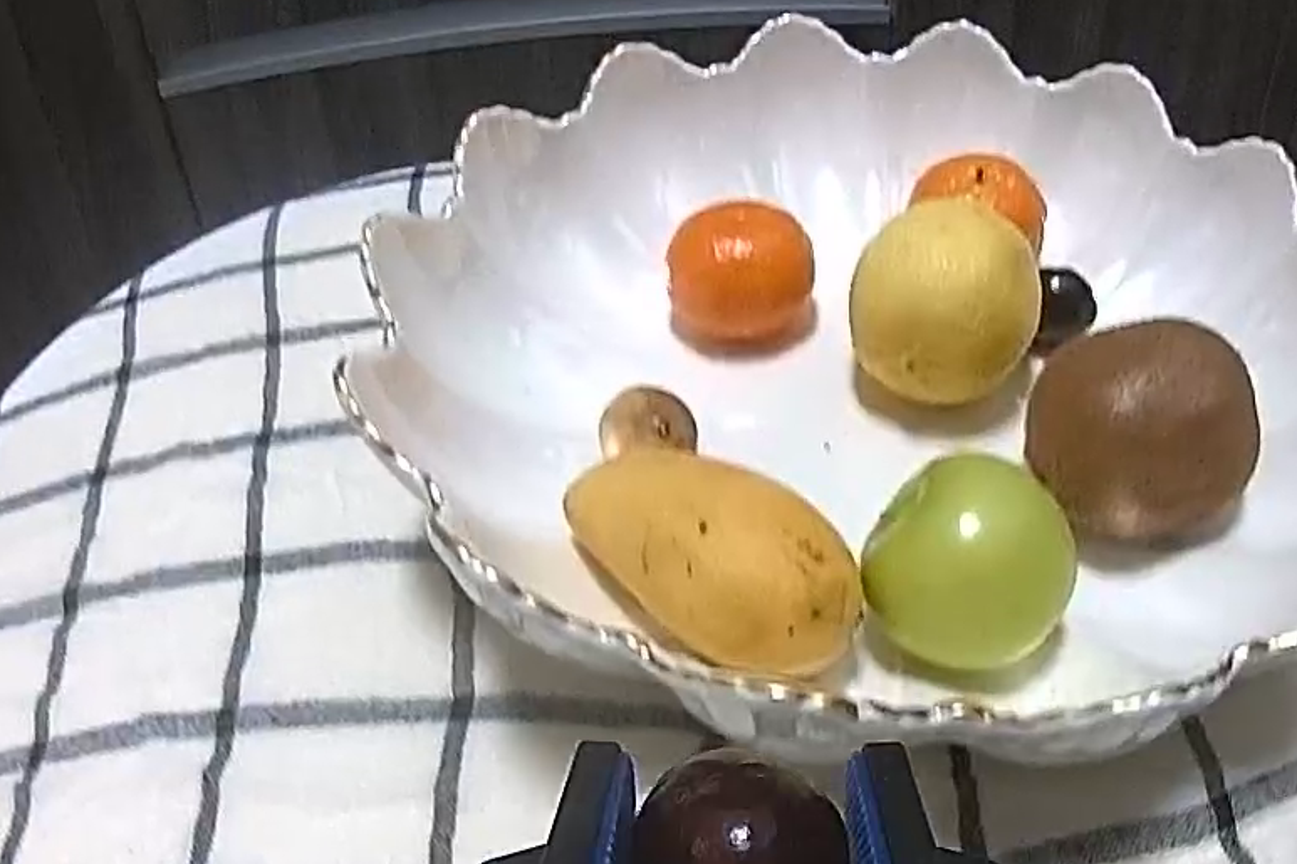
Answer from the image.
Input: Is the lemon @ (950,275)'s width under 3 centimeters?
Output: Nope
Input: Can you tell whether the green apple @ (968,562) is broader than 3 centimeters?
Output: Yep
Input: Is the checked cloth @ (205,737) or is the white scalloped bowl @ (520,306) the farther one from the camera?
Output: The white scalloped bowl
